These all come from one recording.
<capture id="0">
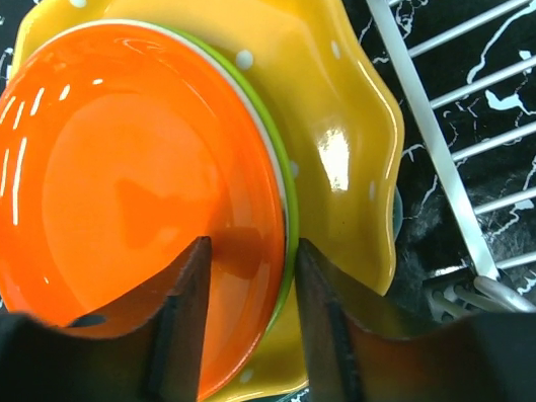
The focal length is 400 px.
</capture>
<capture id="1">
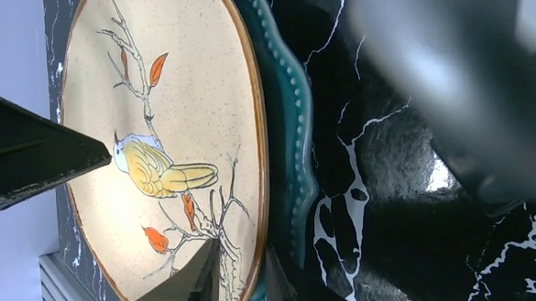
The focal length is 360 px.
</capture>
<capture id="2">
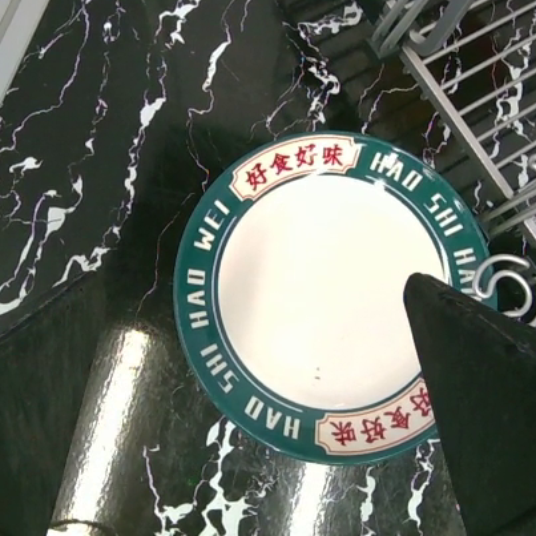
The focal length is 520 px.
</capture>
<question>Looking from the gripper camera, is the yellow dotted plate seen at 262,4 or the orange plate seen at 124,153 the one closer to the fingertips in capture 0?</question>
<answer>orange plate</answer>
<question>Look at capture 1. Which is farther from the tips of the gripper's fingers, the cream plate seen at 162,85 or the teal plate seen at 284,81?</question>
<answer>cream plate</answer>
